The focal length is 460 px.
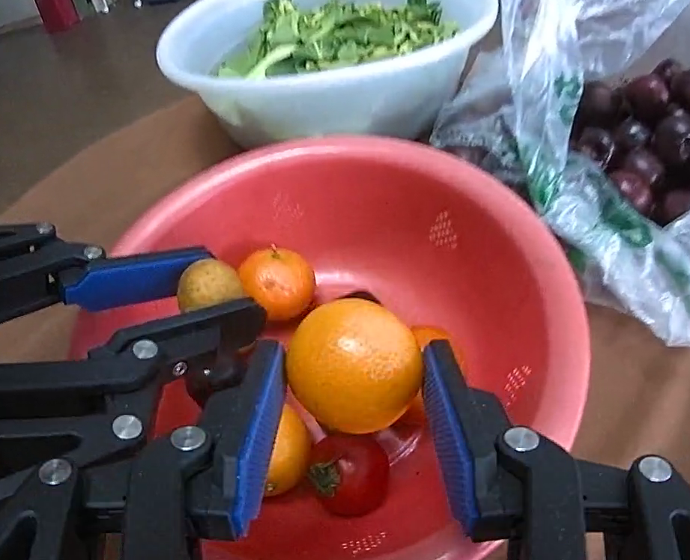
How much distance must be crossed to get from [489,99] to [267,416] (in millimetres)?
199

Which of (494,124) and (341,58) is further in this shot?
(341,58)

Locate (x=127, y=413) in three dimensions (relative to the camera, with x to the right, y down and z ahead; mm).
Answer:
(-52, 33, 99)

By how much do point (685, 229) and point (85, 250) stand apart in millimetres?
250

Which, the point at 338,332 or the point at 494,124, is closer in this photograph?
the point at 338,332

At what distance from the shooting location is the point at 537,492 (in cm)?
6.5

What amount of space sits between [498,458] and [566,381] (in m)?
0.068

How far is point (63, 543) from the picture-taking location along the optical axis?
53 millimetres

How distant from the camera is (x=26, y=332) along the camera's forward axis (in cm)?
24.0

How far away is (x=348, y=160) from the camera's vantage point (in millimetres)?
208

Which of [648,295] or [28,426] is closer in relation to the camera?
[28,426]

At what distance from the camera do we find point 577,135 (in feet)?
0.720

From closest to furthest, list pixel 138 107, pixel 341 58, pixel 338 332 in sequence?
1. pixel 338 332
2. pixel 341 58
3. pixel 138 107

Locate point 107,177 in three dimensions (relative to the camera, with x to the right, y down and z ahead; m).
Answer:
(-0.187, -0.077, 0.321)

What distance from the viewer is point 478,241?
0.188 metres

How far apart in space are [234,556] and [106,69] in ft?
6.612

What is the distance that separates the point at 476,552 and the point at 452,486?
1.70 inches

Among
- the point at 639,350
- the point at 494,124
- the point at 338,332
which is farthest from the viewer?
the point at 494,124

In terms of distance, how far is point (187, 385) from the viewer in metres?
0.185

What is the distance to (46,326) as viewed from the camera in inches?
9.50

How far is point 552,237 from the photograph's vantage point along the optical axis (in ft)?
0.528

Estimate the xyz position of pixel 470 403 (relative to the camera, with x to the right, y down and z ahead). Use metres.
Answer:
(0.026, 0.027, 0.092)

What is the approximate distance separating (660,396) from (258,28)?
0.387m
